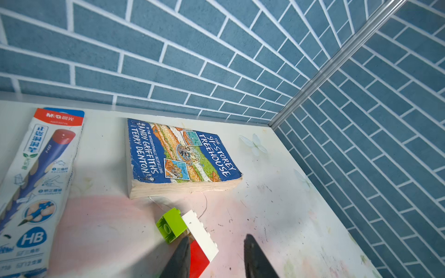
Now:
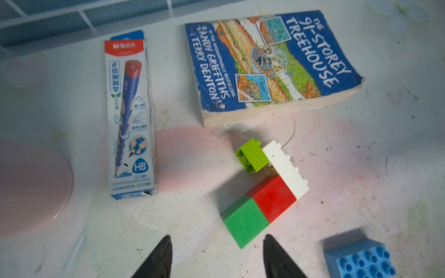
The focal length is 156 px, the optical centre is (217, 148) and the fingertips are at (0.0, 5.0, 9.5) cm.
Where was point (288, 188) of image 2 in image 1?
[203, 251]
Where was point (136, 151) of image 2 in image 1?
[35, 218]
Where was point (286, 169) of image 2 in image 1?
[201, 235]
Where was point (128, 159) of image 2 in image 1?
[15, 229]
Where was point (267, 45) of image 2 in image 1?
[187, 145]
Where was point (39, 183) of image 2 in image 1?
out of view
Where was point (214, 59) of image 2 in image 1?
[148, 145]
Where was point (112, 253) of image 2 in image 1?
out of view
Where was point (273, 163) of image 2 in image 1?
[191, 229]
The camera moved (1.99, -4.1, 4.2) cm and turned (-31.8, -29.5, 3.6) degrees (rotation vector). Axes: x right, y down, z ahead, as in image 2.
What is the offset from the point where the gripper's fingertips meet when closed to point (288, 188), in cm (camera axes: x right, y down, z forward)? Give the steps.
Match in image 1: (203, 251)
Lens distortion: small, but non-square pixels can throw off triangulation
Estimated depth: about 17.4 cm
Right of the camera: about 7.9 cm
Down from the camera: about 4.1 cm
From the fingertips = (right, down, depth) - fingertips = (7.9, 4.1, 17.4) - (0.0, 5.0, 9.5) = (7.9, -0.9, 7.9) cm
Is that point where the fingertips would close? no
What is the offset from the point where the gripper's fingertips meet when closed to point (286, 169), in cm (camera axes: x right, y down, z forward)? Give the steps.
Match in image 1: (201, 235)
Lens distortion: small, but non-square pixels can throw off triangulation
Estimated depth: about 17.8 cm
Right of the camera = (x - centre x) * depth / focal length = (286 - 217) * 17.8 / 156 = 7.9 cm
Down from the camera = (y - centre y) * depth / focal length = (169 - 148) * 17.8 / 156 = 2.4 cm
From the fingertips = (right, down, depth) - fingertips = (7.9, 2.4, 17.8) - (0.0, 5.0, 9.5) = (7.9, -2.6, 8.3) cm
Is that point where the fingertips would close? no
